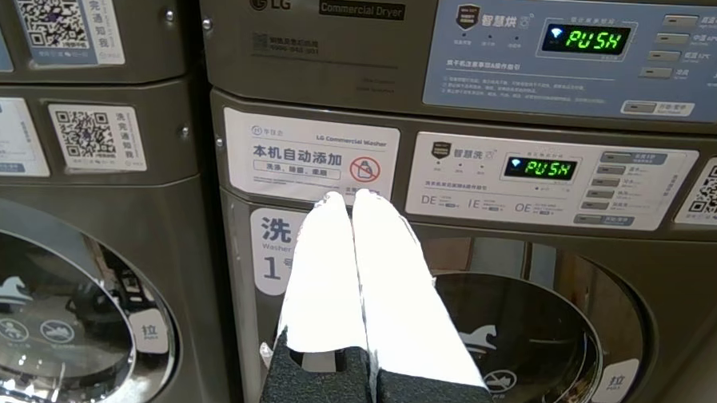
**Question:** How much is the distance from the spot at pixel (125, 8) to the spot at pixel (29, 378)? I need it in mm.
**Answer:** It comes to 748 mm.

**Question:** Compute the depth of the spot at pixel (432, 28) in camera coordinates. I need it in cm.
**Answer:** Roughly 49.2 cm.

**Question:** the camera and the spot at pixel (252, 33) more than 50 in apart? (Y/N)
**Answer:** N

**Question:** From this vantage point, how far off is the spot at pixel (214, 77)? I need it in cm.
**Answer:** Roughly 56.1 cm.

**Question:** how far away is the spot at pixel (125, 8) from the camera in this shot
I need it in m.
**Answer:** The spot at pixel (125, 8) sits about 0.519 m away.

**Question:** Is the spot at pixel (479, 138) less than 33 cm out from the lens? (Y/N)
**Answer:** N

